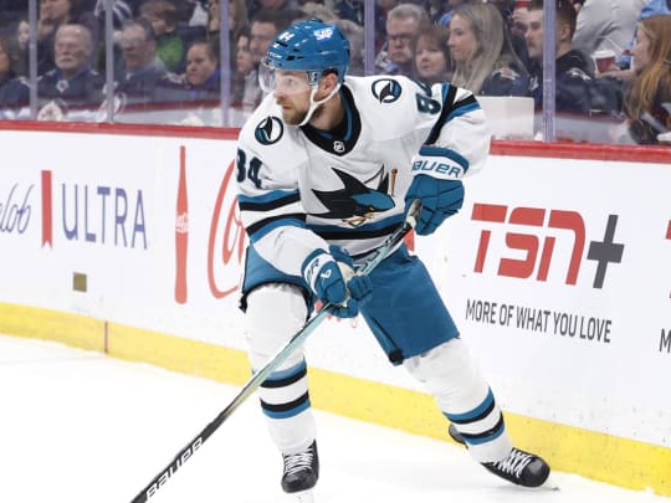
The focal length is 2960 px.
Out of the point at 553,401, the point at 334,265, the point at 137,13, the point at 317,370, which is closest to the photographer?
the point at 334,265

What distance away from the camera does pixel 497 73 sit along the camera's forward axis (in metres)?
9.02

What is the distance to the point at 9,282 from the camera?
42.3ft

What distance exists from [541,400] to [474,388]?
0.68 metres

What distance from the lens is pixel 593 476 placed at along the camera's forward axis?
7812mm

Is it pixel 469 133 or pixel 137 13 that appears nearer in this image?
pixel 469 133

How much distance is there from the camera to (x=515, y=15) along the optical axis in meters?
8.83

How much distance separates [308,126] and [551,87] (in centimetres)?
172

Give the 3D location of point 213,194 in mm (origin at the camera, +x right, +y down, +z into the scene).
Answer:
(-445, -208, 10753)

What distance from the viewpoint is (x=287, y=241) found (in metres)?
6.82

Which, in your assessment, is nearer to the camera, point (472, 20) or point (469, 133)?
point (469, 133)

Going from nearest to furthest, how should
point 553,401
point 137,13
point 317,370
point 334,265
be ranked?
point 334,265, point 553,401, point 317,370, point 137,13

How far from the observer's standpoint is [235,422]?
943 centimetres

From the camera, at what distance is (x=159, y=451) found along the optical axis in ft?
28.5

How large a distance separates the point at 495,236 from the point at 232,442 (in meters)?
1.07

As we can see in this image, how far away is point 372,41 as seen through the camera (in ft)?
32.3

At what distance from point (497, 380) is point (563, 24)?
1.05m

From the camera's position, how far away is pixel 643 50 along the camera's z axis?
26.4ft

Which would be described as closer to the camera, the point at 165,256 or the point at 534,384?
the point at 534,384

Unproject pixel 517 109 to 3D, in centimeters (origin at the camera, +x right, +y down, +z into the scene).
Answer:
(55, -43, 893)

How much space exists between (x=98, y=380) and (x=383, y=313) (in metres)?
3.54

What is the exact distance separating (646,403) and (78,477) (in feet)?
5.28

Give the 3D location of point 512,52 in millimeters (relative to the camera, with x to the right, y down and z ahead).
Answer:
(532, -598, 8901)
